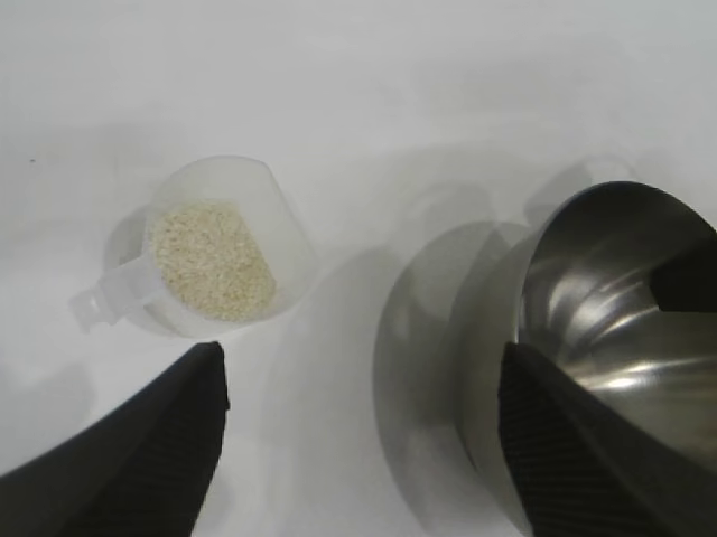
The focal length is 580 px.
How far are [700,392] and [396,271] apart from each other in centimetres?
18.3

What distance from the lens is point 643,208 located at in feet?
1.041

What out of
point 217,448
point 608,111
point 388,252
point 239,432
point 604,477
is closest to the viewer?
point 604,477

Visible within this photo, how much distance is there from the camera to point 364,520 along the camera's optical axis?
302 millimetres

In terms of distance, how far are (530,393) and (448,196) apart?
292 mm

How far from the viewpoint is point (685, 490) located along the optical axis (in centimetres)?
7.1

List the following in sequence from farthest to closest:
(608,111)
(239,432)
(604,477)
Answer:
(608,111), (239,432), (604,477)

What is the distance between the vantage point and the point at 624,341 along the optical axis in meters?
0.350

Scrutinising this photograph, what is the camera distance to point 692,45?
1.926ft

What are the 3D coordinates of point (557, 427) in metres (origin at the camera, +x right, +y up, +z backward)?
(0.031, -0.028, -0.094)

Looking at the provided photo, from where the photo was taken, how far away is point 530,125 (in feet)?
1.458

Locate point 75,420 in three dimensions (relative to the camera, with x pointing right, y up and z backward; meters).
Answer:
(-0.127, -0.073, -0.255)

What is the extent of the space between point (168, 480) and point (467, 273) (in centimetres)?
30.5

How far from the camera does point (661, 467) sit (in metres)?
0.078

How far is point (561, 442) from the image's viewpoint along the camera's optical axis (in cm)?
9.2

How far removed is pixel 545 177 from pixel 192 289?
0.945ft

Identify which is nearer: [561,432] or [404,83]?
[561,432]

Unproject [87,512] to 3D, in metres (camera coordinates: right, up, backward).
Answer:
(-0.031, -0.029, -0.064)

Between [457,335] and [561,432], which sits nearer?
[561,432]

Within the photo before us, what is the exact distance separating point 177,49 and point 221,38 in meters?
0.028

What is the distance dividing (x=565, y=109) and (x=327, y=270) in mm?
260

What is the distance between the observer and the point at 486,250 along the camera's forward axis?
0.391m

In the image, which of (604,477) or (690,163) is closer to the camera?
(604,477)
